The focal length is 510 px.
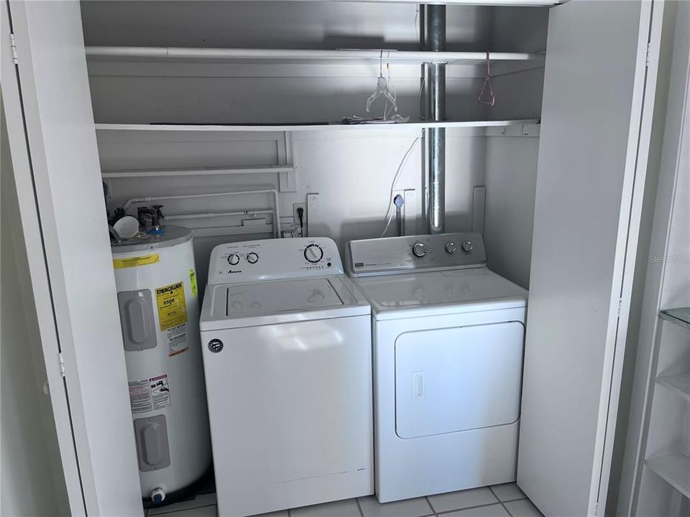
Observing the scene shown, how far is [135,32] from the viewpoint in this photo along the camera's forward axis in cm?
227

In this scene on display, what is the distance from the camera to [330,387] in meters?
2.01

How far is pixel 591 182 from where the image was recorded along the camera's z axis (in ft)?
5.29

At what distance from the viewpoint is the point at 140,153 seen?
2385mm

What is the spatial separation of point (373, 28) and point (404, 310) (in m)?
1.41

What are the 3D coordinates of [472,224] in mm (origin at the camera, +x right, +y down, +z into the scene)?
(706, -189, 2824)

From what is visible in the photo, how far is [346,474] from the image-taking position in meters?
2.13

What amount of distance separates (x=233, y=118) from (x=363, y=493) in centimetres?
180

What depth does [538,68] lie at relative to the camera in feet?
7.45

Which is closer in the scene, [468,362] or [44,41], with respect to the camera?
[44,41]

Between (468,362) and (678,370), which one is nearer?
(678,370)

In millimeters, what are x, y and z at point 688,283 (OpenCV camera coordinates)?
(1104, 82, 1643)

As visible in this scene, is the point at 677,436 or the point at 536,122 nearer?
the point at 677,436

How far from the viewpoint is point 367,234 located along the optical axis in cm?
271

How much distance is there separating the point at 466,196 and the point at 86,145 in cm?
191

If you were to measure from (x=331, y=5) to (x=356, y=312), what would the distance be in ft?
4.81

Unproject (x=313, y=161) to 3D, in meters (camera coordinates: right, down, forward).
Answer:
(-0.16, -0.49, 2.56)

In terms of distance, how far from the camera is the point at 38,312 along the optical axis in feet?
3.94

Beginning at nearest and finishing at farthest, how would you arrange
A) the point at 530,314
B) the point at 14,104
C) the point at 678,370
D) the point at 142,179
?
the point at 14,104
the point at 678,370
the point at 530,314
the point at 142,179

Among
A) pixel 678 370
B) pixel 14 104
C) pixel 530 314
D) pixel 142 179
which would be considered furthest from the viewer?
pixel 142 179

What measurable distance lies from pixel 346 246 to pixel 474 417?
960mm

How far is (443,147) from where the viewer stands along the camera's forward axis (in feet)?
8.30

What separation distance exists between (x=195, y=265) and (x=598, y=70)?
1918 millimetres
